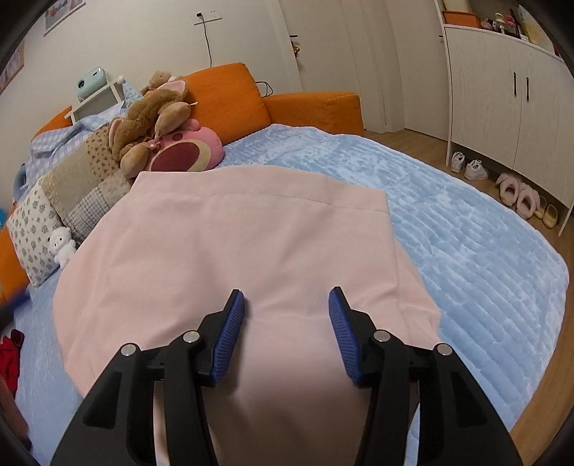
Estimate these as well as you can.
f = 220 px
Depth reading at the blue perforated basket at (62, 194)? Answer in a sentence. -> The camera can't see the blue perforated basket from here.
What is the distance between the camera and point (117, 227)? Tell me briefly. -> Somewhere near 15.9cm.
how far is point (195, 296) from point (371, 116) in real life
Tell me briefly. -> Straight line: 208.9cm.
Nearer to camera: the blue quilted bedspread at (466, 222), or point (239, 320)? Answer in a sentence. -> That would be point (239, 320).
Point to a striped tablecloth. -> I don't see a striped tablecloth.
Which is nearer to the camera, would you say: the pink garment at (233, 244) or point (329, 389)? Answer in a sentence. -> The closer one is point (329, 389).
